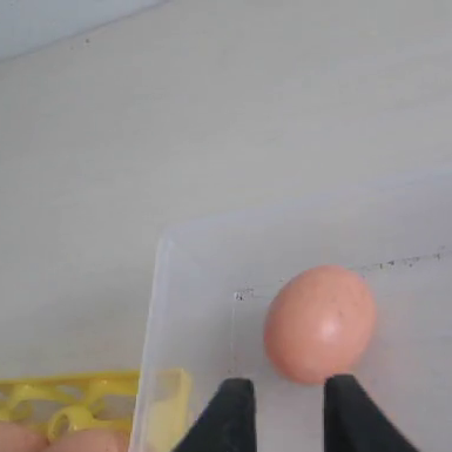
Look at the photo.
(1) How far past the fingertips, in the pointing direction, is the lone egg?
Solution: 104 mm
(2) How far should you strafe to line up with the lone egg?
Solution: 14 mm right
